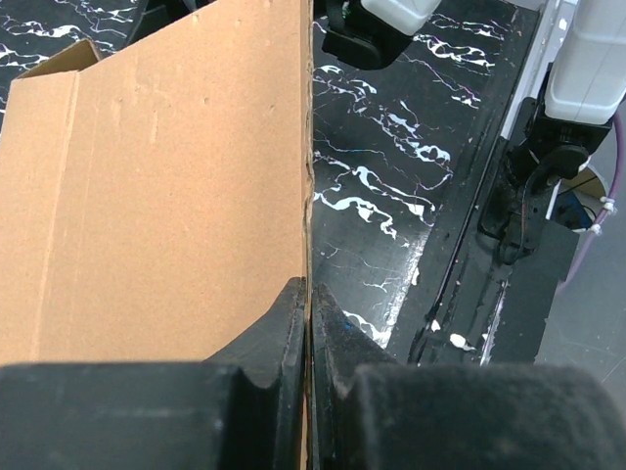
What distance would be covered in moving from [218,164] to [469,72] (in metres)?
0.475

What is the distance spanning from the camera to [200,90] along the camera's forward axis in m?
0.220

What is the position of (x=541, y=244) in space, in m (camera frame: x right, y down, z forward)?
(0.269, 0.011, 0.493)

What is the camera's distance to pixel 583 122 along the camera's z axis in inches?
14.85

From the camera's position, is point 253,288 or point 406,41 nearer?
point 253,288

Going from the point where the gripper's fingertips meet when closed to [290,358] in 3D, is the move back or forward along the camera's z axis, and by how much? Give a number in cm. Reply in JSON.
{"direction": "back", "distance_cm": 6.7}

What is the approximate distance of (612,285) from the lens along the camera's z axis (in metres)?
0.487

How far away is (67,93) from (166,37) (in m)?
0.084

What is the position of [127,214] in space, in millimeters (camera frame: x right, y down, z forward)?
(-98, -11, 223)

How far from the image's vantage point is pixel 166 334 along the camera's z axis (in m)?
0.192

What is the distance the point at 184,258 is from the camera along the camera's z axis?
0.198 meters

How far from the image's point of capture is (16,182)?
273 millimetres

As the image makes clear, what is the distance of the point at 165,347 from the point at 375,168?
374 millimetres

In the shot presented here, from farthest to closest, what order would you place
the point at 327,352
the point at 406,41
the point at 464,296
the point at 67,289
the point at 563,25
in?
1. the point at 563,25
2. the point at 464,296
3. the point at 406,41
4. the point at 67,289
5. the point at 327,352

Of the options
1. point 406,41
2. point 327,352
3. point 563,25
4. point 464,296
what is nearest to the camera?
point 327,352

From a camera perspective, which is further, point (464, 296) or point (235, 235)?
point (464, 296)

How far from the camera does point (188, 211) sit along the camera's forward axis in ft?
0.672

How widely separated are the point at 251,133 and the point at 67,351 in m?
0.148

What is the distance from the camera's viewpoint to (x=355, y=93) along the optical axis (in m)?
0.540

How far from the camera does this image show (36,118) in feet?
0.918

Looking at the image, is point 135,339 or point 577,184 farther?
point 577,184

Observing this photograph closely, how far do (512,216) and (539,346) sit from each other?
148mm

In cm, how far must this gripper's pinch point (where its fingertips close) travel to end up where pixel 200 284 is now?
6.4

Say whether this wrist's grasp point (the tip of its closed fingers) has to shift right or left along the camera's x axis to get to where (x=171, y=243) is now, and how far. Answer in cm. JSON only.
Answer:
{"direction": "left", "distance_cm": 6.7}

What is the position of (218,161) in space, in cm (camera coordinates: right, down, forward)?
(-4.5, -3.5, 20.3)

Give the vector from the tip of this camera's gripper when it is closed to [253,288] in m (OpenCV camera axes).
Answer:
(-0.023, 0.003, 0.024)

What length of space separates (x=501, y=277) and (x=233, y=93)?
39.2 cm
